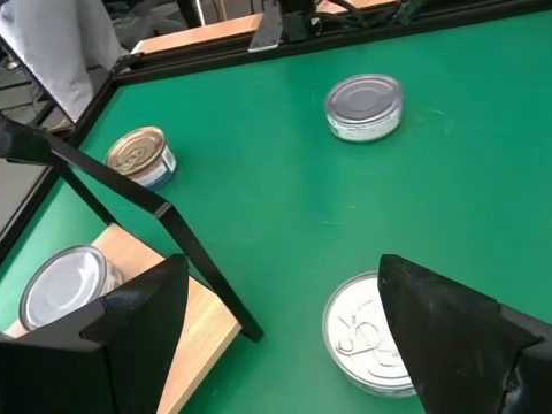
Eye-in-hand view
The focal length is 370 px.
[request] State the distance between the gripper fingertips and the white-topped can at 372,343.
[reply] roughly 18.5 centimeters
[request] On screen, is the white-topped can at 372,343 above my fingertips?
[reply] no
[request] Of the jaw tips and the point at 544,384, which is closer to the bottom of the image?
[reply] the point at 544,384
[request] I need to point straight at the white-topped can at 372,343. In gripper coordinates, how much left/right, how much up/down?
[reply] right: 7.6 centimeters; down: 12.2 centimeters
